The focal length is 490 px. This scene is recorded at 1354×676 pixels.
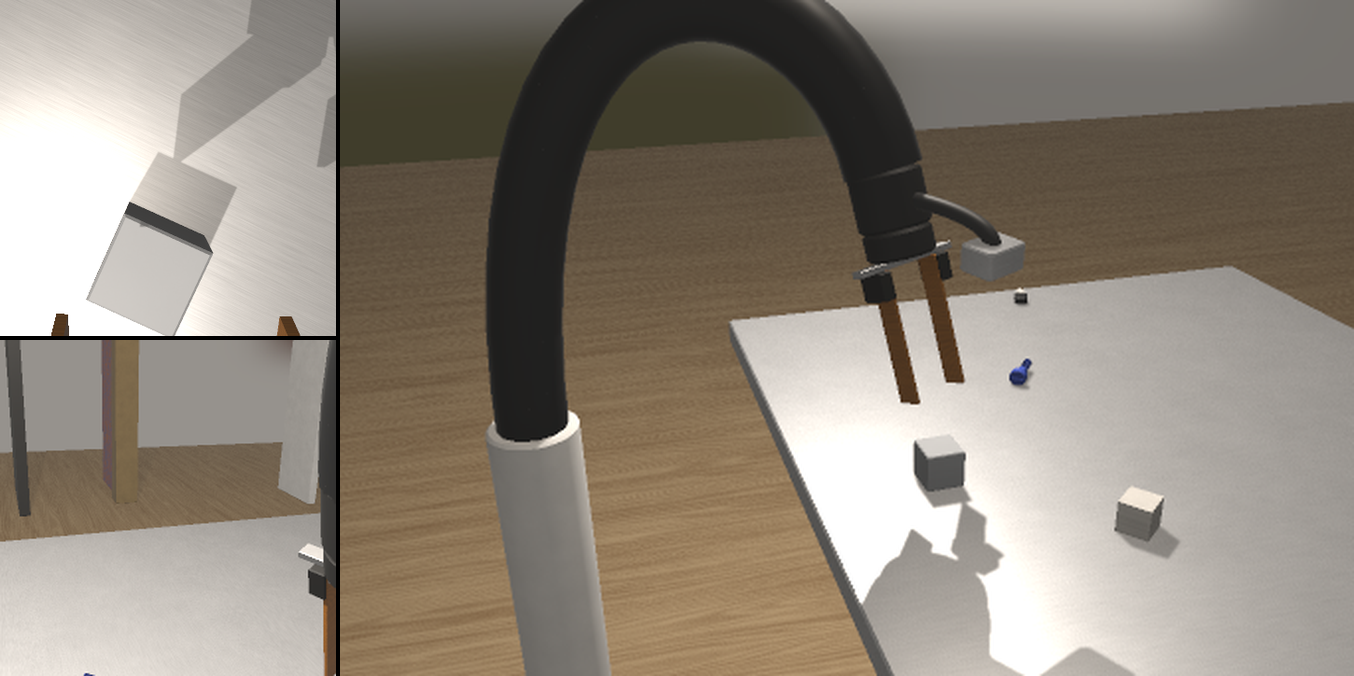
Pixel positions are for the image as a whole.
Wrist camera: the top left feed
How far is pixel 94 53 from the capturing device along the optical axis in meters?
0.21

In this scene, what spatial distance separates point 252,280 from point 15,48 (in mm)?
147

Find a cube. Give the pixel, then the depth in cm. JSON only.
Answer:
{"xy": [150, 271], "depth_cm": 18.4}

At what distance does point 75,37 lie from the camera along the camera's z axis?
21.4 centimetres

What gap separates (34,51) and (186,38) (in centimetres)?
6.7

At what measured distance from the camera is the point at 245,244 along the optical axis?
0.22 m

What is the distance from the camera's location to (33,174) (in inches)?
8.53

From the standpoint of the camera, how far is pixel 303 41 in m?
0.22

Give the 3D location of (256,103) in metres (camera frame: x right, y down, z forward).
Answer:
(0.038, -0.028, 0.217)

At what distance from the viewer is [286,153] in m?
0.22

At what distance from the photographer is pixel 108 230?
0.22 metres

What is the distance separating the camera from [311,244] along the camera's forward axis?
222 mm

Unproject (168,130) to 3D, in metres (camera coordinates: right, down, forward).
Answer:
(0.000, -0.017, 0.217)
